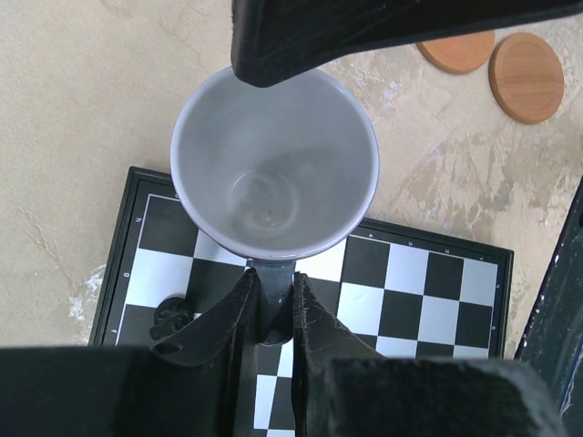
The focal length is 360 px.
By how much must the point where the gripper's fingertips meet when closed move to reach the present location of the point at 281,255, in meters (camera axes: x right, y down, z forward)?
(0.003, -0.014, -0.036)

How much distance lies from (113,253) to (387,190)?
0.214 meters

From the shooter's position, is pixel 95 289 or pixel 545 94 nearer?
pixel 95 289

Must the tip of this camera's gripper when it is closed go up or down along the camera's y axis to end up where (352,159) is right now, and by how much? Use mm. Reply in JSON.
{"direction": "up", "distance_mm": 47}

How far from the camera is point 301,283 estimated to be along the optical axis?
4.93 inches

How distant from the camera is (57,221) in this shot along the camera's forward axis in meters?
0.233

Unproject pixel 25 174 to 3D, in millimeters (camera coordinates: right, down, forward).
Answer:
(-178, -31, 230)

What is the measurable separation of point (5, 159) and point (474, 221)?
36.8cm

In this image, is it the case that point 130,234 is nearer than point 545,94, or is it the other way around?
point 130,234

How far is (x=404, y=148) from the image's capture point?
310 millimetres

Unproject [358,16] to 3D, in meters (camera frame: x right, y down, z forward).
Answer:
(0.013, -0.044, 0.077)

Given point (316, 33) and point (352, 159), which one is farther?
point (352, 159)

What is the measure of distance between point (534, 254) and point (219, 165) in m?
0.333

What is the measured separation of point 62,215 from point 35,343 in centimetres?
8.4

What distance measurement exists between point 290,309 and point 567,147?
0.387m

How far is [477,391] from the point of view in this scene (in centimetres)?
3.1

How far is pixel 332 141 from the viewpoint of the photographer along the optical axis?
13.8cm

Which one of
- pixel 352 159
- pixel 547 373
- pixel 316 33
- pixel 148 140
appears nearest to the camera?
pixel 316 33

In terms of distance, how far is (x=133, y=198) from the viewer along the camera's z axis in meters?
0.228

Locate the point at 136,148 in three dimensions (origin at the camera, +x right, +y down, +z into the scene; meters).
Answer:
(-0.114, -0.051, 0.250)

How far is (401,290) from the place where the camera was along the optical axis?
0.277 metres

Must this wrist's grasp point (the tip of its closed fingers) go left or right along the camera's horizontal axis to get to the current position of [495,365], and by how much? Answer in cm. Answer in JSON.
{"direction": "right", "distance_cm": 2.7}

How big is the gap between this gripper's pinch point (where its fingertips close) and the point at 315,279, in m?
0.114

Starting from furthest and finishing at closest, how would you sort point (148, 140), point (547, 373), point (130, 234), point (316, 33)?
point (547, 373) → point (148, 140) → point (130, 234) → point (316, 33)

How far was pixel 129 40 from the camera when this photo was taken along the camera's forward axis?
0.831ft

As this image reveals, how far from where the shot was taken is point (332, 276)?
0.860ft

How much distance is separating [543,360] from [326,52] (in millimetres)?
375
